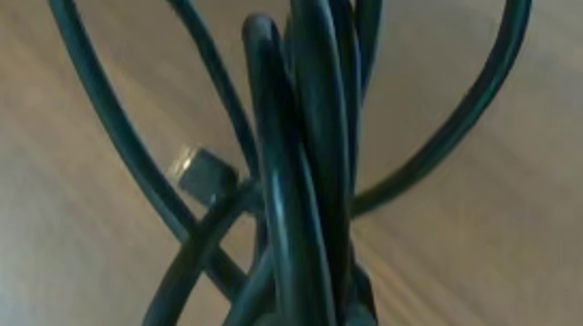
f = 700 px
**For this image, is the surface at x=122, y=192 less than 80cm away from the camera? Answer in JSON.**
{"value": true}

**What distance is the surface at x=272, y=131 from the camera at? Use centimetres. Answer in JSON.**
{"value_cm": 9.0}

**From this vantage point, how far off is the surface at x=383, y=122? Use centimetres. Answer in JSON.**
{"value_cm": 55.8}

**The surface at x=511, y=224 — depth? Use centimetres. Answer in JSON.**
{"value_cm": 50.2}

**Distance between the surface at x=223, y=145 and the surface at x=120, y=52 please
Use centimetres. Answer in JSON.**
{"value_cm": 14.1}

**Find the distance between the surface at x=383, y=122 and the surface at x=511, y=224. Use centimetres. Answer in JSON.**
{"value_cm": 12.8}

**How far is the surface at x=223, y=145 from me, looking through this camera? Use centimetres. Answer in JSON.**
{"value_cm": 55.1}

